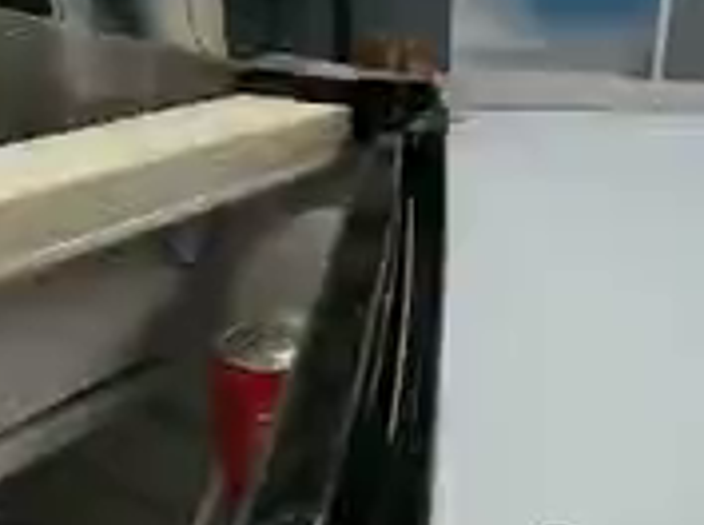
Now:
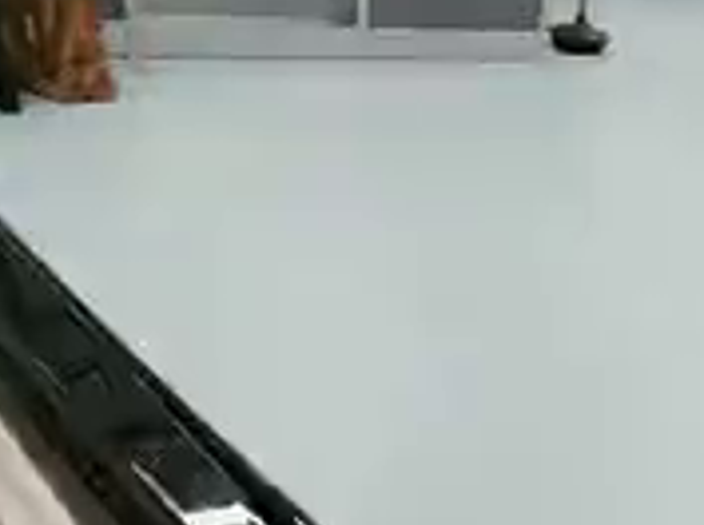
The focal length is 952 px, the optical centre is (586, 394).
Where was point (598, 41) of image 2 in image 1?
out of view
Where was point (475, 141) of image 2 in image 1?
out of view
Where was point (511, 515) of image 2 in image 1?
out of view
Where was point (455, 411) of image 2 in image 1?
out of view
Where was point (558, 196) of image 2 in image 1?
out of view
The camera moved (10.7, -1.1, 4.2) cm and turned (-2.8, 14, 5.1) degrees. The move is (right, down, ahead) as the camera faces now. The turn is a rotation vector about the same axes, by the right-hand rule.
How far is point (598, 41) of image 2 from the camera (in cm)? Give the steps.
In image 1: out of view, so can't triangulate
Estimated depth ≈ 467.6 cm
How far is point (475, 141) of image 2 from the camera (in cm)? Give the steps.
In image 1: out of view, so can't triangulate
Estimated depth ≈ 324.3 cm
